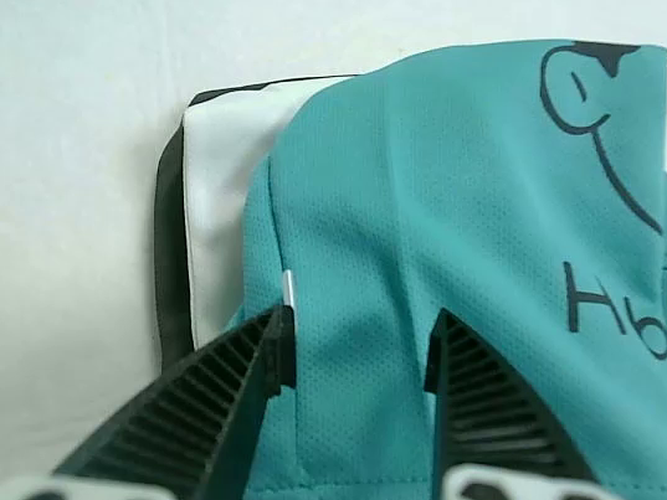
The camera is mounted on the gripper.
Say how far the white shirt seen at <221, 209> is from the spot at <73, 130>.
8.7 centimeters

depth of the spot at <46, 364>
19.4 centimeters

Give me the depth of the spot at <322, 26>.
25.0 centimeters

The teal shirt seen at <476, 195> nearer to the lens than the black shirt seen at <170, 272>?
Yes

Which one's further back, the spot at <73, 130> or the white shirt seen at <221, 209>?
The spot at <73, 130>

